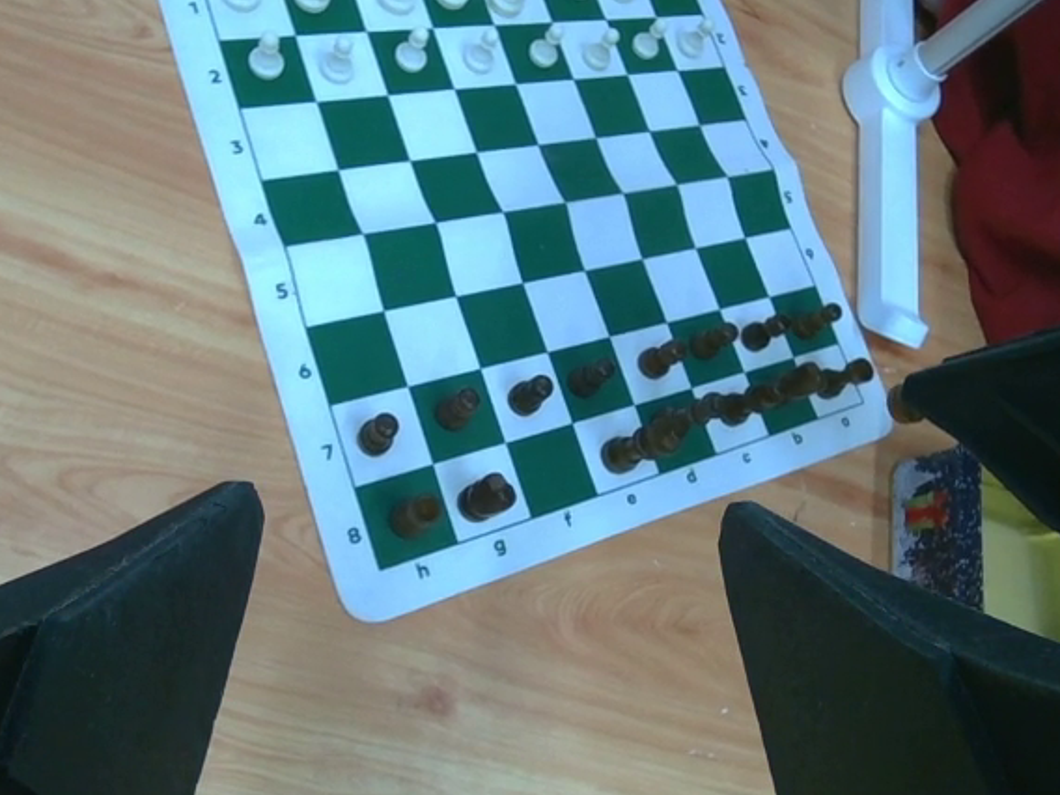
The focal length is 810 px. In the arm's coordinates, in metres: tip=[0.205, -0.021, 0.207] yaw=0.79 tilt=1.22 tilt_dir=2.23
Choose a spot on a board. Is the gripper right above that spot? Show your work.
Board: pixel (506, 224)
Going straight down, the gripper lands at: (321, 602)
Offset right in the picture ≈ 0.074 m
Offset up in the picture ≈ 0.188 m
Picture right, in the arm's axes = (cos(yaw), sin(yaw)) = (cos(0.79), sin(0.79)) = (0.704, 0.710)
Picture up, in the arm's axes = (-sin(yaw), cos(yaw)) = (-0.710, 0.704)
Move = offset right × picture right + offset up × picture up = 0.074 × (0.704, 0.710) + 0.188 × (-0.710, 0.704) = (-0.081, 0.185) m
Target = tip + move = (0.205, -0.021) + (-0.081, 0.185) = (0.124, 0.164) m
Distance to move = √((-0.081)² + 0.185²) = 0.202 m
Lined up (within 0.02 m)? 0.202 ≥ 0.02, so no
